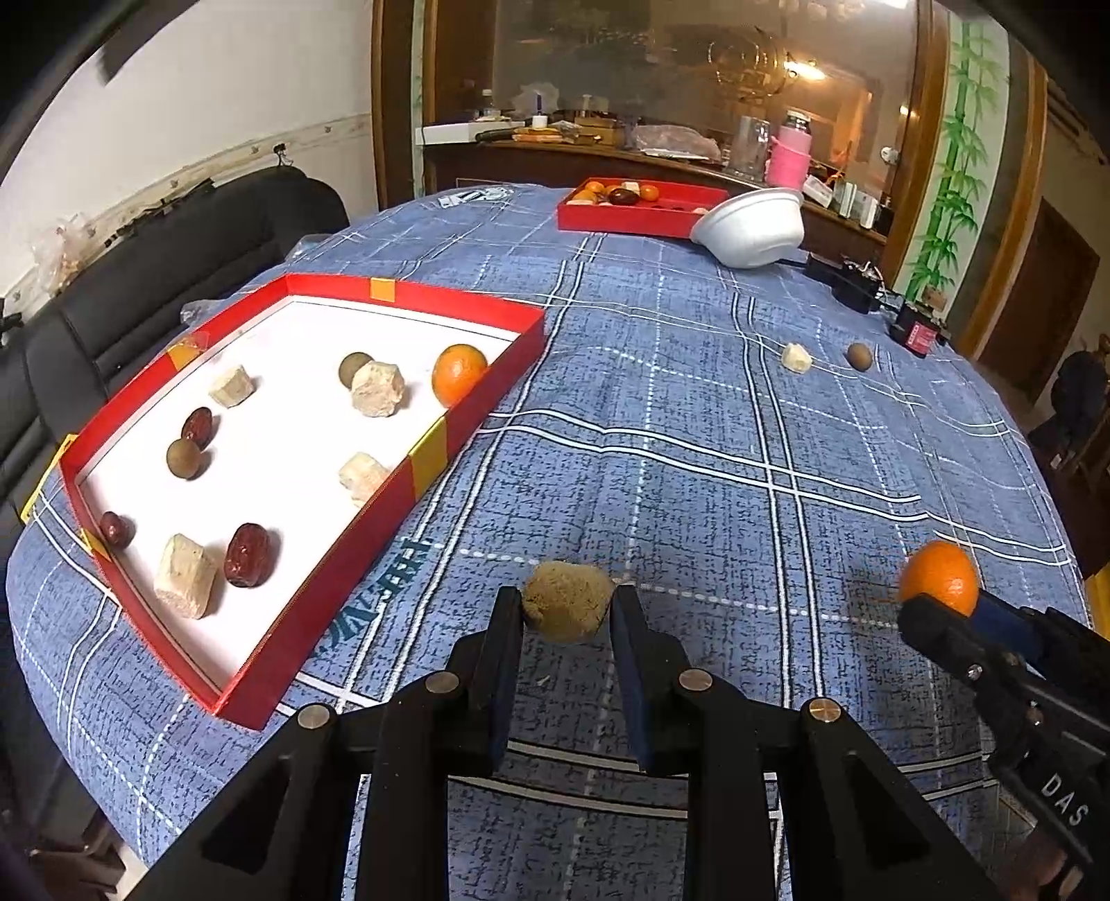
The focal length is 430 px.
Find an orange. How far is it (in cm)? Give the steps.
Location: (460, 364)
Edge pixels: (434, 393), (477, 349)
Apparent size = √((477 − 434)² + (393 − 349)²) = 62 px
Physical size ≈ 3.0 cm
Depth = focal length × physical size / apparent size = 430 × 3.0 / 62 = 20.8 cm
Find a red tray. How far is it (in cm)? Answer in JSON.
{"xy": [668, 217], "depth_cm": 41.9}
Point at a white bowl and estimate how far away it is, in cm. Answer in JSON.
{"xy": [749, 229], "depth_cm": 34.7}
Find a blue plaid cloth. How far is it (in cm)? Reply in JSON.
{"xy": [761, 502], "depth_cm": 19.1}
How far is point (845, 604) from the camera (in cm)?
15.5
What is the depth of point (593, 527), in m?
0.18
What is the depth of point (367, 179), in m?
1.16
